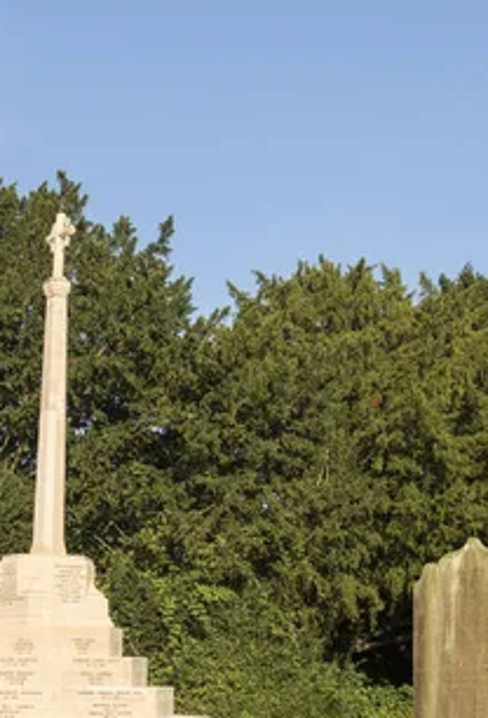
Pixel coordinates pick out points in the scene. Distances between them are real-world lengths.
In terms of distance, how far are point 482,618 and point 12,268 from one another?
61.4 ft

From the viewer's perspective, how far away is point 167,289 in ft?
94.8

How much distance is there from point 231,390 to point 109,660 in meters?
9.93

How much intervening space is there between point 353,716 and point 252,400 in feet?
23.3

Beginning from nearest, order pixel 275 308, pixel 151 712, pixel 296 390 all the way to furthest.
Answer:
pixel 151 712
pixel 296 390
pixel 275 308

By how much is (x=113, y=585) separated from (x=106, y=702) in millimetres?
7711

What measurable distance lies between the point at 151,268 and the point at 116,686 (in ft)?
47.3

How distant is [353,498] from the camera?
84.0 feet

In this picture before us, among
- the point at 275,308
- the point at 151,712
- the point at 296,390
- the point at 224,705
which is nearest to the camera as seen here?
the point at 151,712

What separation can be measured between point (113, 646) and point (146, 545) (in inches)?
286

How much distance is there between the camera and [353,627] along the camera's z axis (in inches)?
1051

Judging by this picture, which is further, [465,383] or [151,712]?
[465,383]

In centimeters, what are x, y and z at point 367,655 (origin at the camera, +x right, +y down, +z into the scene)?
(299, 721, 2888)

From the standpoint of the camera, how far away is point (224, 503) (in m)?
25.6

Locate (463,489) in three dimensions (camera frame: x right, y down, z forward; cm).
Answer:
(457, 272, 2486)

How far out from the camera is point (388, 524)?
83.5 feet

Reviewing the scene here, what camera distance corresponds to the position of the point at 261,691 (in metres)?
22.6

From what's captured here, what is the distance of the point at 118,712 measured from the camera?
16476 millimetres

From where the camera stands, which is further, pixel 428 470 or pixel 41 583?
pixel 428 470

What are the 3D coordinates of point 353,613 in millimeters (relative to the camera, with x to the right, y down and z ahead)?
(2248, 5248, 24506)

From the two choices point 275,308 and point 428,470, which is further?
point 275,308

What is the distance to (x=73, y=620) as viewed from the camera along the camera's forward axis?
1802 centimetres

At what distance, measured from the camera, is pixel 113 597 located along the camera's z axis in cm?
2405
